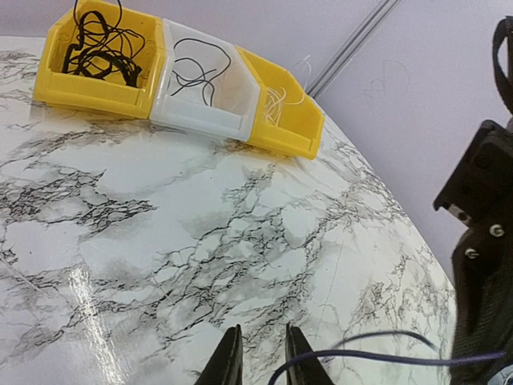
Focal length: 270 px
please estimate depth for the yellow bin at (58,88)
Use centimeters.
about 18.3 centimeters
Give the distance from the end effector fingertips to the translucent white bin at (184,111). Use centimeters.
about 23.5 centimeters
how far is the yellow bin at (58,88) off the gripper centerline, left or right? Use centimeters.
left: 18.5 centimeters
